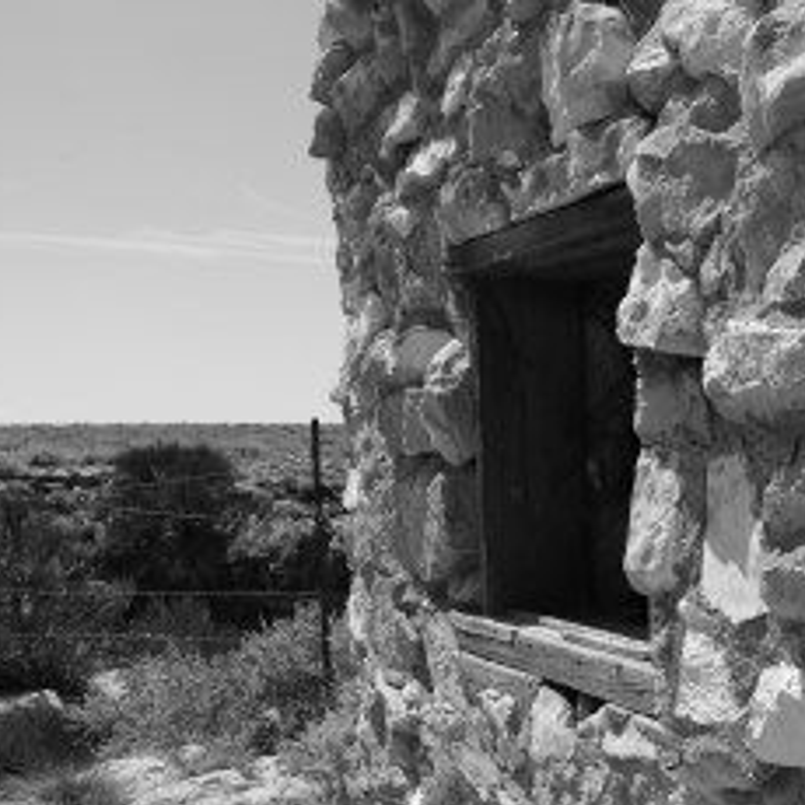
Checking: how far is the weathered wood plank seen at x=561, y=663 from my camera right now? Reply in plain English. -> The weathered wood plank seen at x=561, y=663 has a depth from the camera of 318.7 cm.
